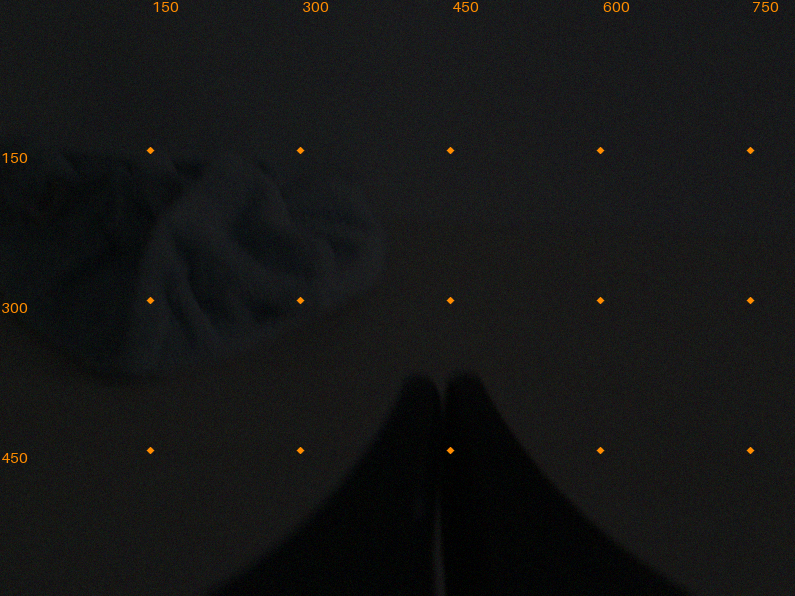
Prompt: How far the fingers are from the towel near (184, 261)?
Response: 385 mm

